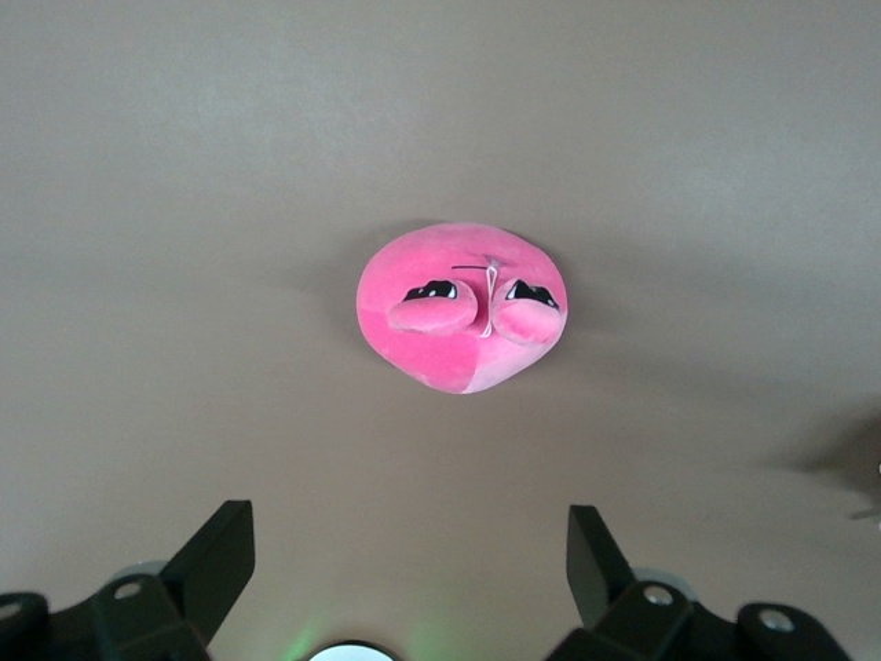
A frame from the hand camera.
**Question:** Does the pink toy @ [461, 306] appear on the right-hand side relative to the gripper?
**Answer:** yes

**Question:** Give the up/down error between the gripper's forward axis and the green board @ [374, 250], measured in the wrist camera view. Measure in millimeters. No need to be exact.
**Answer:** no green board in this image

